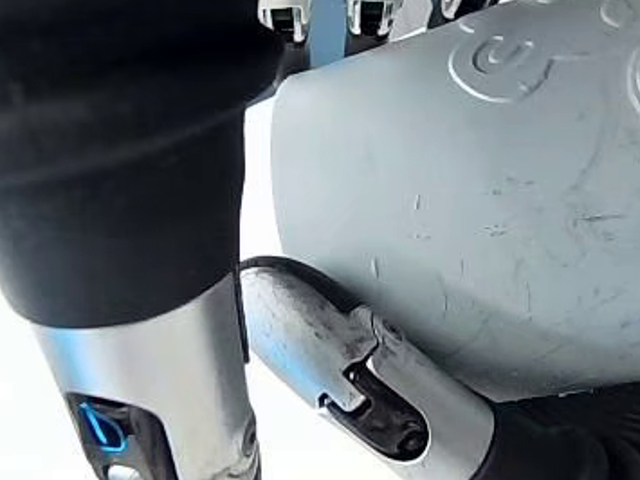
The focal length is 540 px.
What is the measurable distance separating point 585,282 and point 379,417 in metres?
0.043

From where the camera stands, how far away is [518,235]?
97 millimetres

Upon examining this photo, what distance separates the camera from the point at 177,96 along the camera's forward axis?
5.1 cm

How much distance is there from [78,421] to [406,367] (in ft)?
0.177

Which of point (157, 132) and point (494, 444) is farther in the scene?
point (494, 444)

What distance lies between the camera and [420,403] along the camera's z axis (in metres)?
0.096

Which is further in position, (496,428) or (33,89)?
(496,428)

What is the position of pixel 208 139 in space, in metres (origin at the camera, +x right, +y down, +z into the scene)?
(-0.012, -0.011, 0.057)

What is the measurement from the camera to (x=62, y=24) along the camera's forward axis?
0.042 metres

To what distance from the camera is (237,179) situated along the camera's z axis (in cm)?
6.5

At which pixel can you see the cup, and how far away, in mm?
(572, 210), 95 mm

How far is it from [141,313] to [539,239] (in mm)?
68

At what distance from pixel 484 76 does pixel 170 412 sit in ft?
0.244

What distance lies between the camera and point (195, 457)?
0.076 meters

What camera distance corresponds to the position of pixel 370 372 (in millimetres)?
95

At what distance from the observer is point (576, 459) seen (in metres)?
0.105

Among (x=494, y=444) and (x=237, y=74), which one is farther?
(x=494, y=444)

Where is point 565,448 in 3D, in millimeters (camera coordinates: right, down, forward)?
(45, 39, 105)
